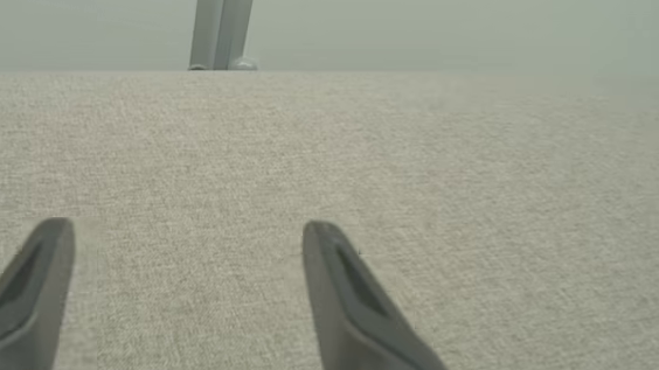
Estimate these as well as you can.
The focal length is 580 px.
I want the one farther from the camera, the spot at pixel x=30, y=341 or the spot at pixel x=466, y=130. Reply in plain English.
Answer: The spot at pixel x=466, y=130 sits farther back.
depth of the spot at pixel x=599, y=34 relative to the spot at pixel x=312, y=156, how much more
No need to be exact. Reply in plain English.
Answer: Around 68 centimeters deeper.
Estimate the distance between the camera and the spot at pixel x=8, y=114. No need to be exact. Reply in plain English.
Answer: Somewhere near 24 centimeters.
